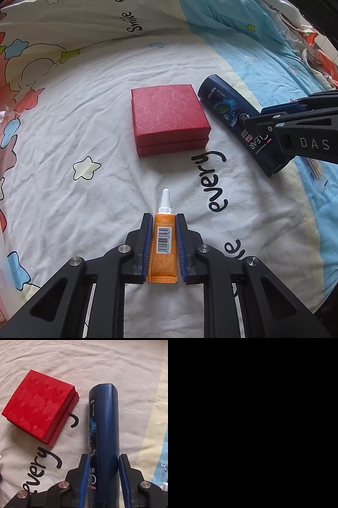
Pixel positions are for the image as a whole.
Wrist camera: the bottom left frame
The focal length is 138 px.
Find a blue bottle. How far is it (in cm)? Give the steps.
Position in the image: (104, 431)
Edge pixels: (88, 452), (119, 452)
Size in pixels = 119 - 88 = 31 px
Real size ≈ 2.8 cm
Depth = focal length × real size / size in pixels = 138 × 2.8 / 31 = 12.5 cm
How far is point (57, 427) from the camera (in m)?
0.145
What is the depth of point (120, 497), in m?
0.141
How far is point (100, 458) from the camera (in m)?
0.120
